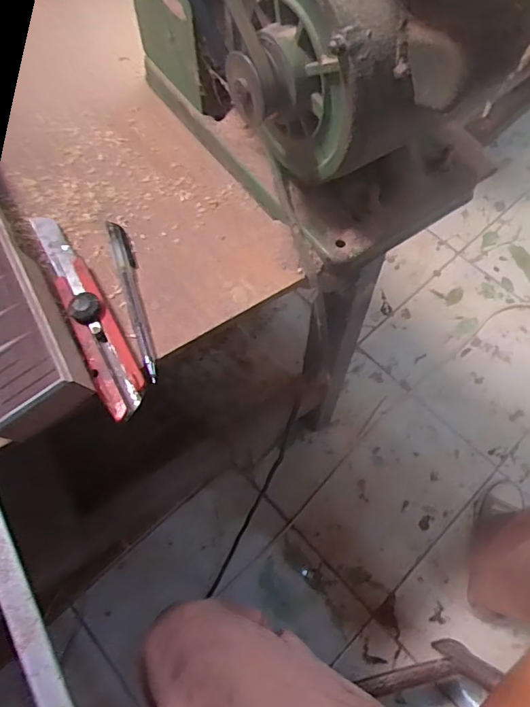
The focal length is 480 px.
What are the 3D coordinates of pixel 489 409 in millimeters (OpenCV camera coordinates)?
(510, 127, 1095)

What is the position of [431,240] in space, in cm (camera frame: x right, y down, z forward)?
(44.7, -30.2, 129.3)

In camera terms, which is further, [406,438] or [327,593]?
[406,438]

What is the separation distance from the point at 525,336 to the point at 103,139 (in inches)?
42.71

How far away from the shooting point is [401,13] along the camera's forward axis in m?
0.252

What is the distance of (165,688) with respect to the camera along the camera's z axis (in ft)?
1.414

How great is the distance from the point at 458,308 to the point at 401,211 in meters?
0.912

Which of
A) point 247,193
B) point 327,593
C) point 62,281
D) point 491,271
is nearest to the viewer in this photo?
point 62,281

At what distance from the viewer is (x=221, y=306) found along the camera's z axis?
36.3 cm

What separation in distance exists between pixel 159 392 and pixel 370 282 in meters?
0.557

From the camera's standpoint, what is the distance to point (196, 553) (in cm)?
90.7

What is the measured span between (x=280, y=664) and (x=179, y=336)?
32.9cm

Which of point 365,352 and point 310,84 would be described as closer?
point 310,84

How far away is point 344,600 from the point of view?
2.952 feet

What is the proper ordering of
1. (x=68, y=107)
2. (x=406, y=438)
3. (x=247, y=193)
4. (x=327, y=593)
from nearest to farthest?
(x=247, y=193)
(x=68, y=107)
(x=327, y=593)
(x=406, y=438)

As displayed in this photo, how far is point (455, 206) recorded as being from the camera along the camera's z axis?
39.6cm

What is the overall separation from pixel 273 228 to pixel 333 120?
0.115 m

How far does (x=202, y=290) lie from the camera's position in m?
0.366

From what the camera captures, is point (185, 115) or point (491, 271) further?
point (491, 271)

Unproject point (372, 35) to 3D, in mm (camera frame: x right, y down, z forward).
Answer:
(56, -165, 250)

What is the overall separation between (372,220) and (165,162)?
7.50 inches

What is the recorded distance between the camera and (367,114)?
0.274 m

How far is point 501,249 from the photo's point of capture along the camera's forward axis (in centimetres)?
128.1
